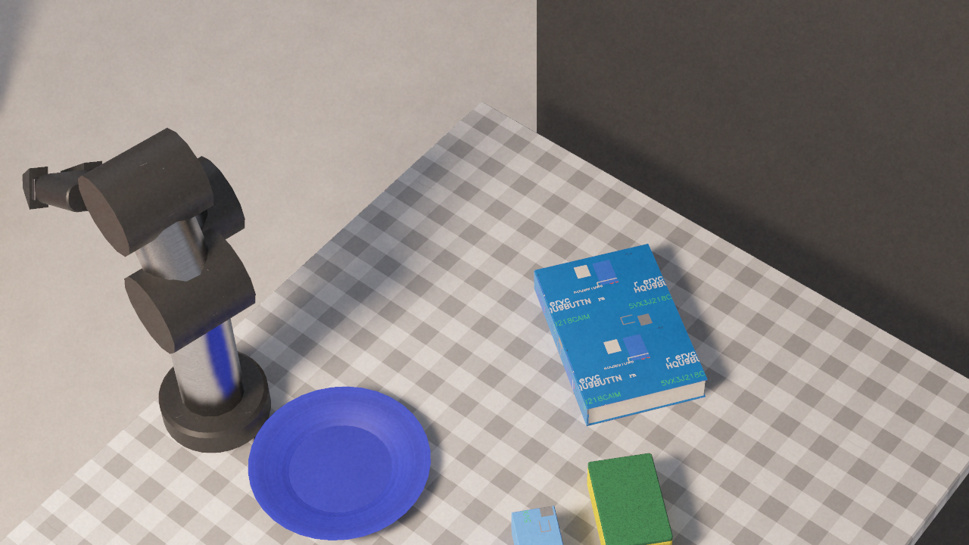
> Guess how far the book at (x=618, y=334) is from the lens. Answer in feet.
6.5 feet.
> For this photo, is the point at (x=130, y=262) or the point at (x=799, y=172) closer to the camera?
The point at (x=799, y=172).
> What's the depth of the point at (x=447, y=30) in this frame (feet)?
10.7 feet.
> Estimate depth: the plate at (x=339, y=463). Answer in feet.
6.4 feet.
